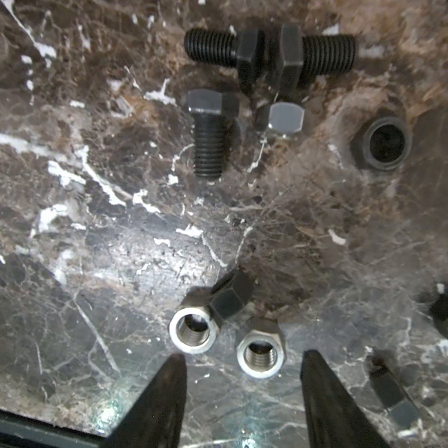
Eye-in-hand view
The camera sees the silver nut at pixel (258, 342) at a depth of 13 cm.
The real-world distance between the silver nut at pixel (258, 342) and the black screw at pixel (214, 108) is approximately 11 cm.
